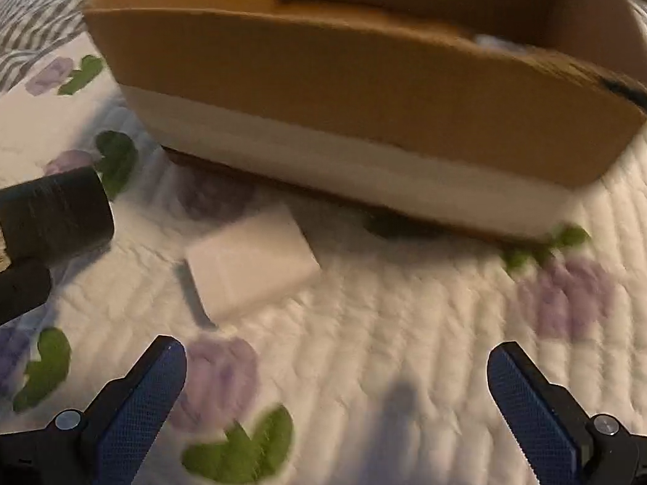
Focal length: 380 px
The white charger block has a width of 52 mm.
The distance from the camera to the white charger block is 159 mm.
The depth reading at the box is 95 mm.
